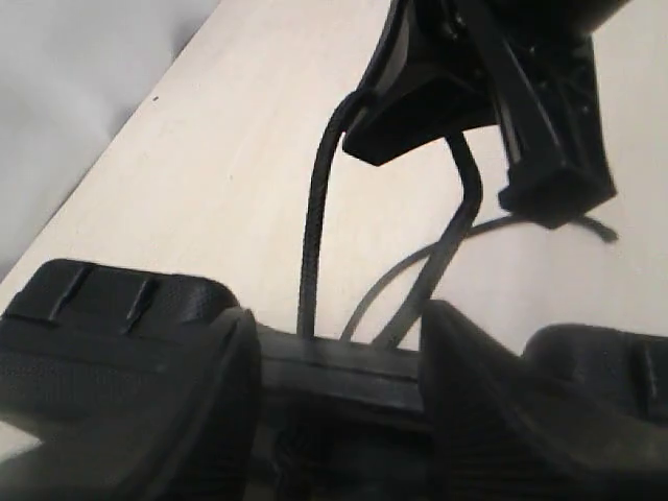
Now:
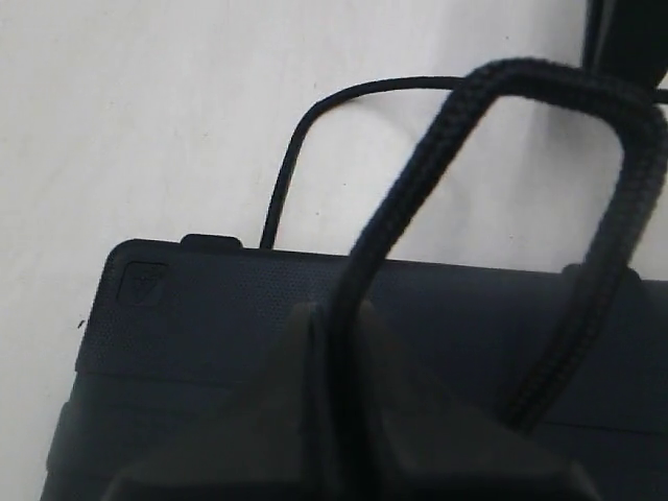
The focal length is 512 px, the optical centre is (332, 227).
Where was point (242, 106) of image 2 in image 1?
[291, 300]
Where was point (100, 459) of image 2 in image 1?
out of view
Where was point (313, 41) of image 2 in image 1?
[352, 252]
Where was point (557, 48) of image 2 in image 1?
[545, 278]
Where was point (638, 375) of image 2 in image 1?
out of view
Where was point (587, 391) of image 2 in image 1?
out of view
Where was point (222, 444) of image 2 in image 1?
on the gripper
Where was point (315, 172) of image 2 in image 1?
hidden
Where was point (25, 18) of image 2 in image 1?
[140, 215]
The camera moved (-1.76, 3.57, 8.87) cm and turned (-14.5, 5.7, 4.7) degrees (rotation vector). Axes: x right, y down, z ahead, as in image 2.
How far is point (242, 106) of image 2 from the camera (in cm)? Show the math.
Same point in image 1: (291, 300)
Lens distortion: small
With the camera's turn undone = (291, 300) rotated by (14.5, -5.7, -4.7) degrees = (240, 175)
Parallax in y = 175 - 106 = 69 px
Pixels from centre = 175 - 227 = -52 px
Depth = (focal length * move down - pixels from centre * move ahead) / parallax = (512 * 3.57 - (-52) * 8.87) / 69 = (1827.84 - (-461.24)) / 69 = 2289.08 / 69 = 33.2 cm
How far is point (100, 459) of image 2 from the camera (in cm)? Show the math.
Same point in image 1: out of view, so can't triangulate
Depth: about 20.4 cm
